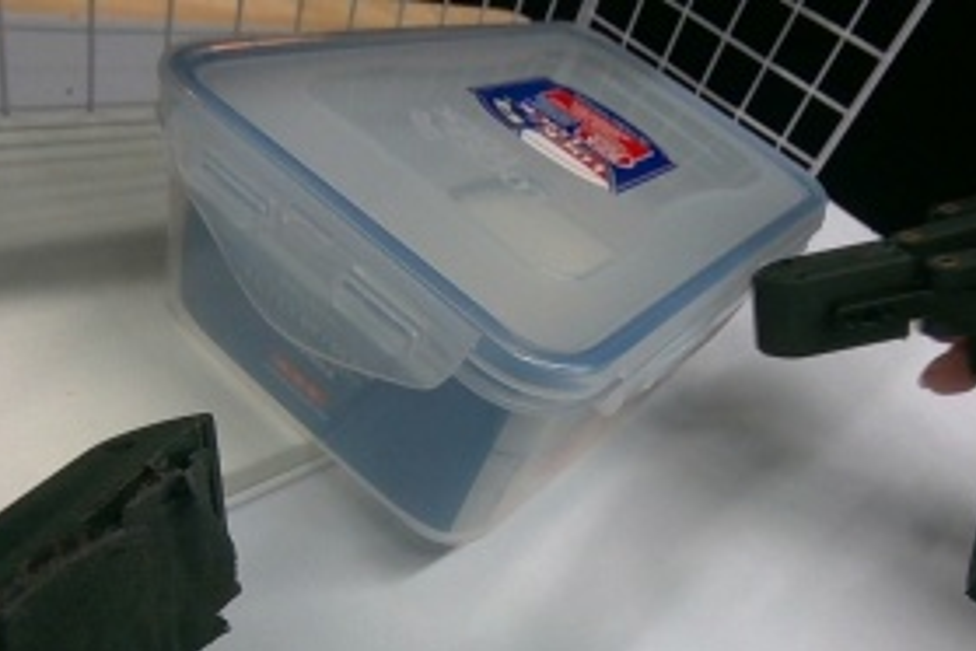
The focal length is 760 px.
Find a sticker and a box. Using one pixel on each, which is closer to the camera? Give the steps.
Sticker: at (571, 131), depth ≈ 21.2 cm
Box: at (481, 218), depth ≈ 16.5 cm
Comparison: 16.5 < 21.2
Closer to the camera: box
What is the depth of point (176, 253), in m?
0.189
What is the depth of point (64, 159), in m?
0.237
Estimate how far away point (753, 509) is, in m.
0.263
